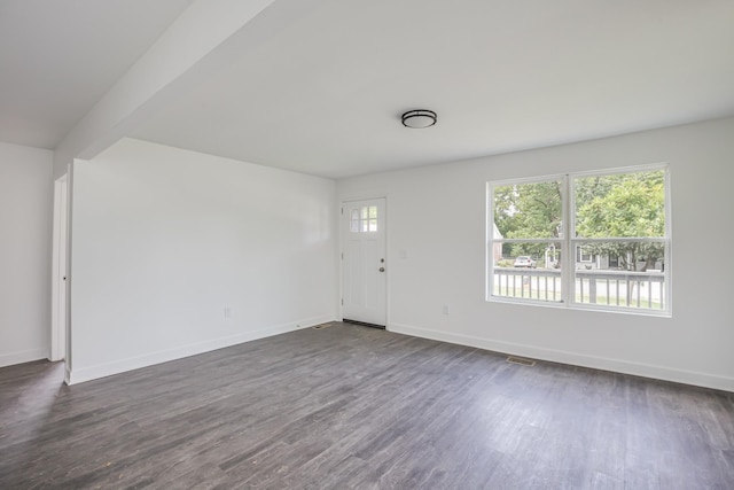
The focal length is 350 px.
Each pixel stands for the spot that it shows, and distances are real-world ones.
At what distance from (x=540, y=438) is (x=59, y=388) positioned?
4.14m

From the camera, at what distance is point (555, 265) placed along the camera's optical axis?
4.11m

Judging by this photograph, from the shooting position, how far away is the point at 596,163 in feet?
12.4

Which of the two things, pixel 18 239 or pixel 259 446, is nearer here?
pixel 259 446

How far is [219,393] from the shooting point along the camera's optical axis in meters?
3.17

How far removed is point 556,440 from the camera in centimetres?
241

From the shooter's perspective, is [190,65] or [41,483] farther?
[41,483]

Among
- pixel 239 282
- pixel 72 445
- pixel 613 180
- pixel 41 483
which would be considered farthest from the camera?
pixel 239 282

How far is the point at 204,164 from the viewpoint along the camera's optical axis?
14.4ft

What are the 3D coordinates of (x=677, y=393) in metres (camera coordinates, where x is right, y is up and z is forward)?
(2.75, -1.31, 3.12)

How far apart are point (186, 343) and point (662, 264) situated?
525cm

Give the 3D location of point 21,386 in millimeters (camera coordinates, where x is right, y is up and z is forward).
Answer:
(-3253, -1327, 3311)

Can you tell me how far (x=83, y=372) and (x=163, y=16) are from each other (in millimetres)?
3393

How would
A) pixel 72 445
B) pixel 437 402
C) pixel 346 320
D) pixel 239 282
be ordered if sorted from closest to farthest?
pixel 72 445
pixel 437 402
pixel 239 282
pixel 346 320

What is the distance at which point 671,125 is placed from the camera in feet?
11.0

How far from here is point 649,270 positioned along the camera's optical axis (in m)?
3.59

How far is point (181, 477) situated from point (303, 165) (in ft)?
12.7

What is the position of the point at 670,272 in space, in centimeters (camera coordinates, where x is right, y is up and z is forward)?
(297, -27, 344)

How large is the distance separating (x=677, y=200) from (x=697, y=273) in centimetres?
71

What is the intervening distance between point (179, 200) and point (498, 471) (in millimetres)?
4098

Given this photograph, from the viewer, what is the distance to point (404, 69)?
226 cm

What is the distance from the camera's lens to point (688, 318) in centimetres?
331
